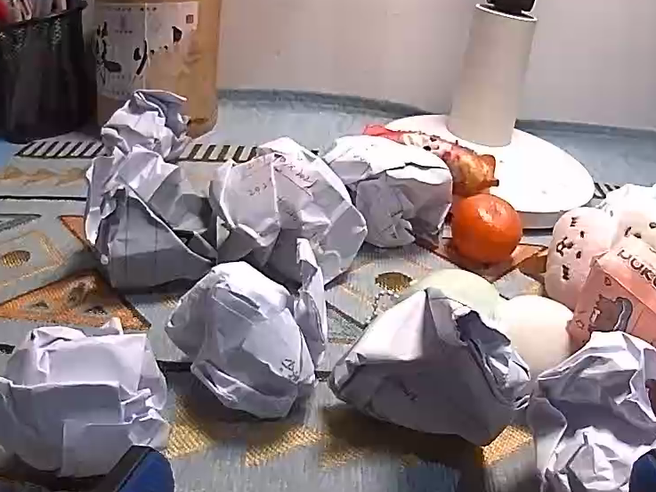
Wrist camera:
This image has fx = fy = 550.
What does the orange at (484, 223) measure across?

3.7 cm

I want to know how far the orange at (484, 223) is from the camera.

27.7 cm

